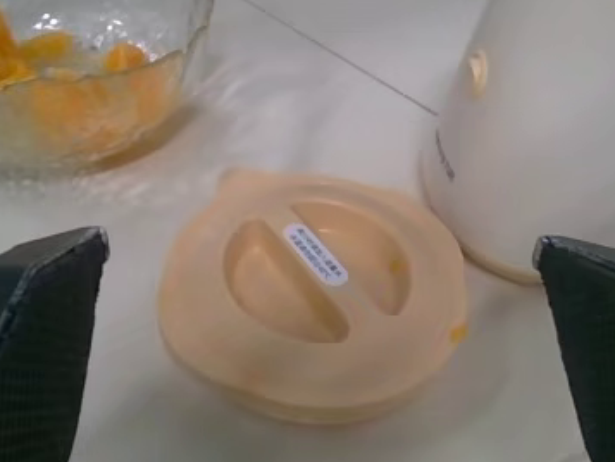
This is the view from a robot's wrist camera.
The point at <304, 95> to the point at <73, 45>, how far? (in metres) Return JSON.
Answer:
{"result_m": 0.148}
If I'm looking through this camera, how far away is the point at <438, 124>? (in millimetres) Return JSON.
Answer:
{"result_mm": 327}
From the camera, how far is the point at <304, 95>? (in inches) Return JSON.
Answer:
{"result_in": 16.9}
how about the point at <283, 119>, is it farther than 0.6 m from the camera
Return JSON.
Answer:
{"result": false}
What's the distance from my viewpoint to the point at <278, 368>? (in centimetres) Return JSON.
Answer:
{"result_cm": 25.6}
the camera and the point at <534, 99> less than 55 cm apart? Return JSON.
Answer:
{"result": true}
